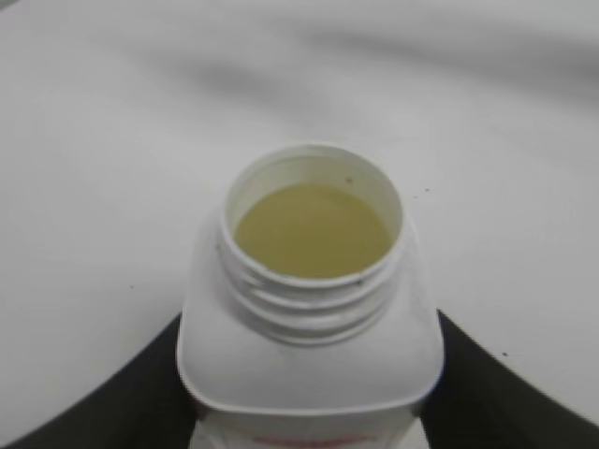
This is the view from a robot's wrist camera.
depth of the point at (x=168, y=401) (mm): 91
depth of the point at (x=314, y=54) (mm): 303
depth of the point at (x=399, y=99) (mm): 275
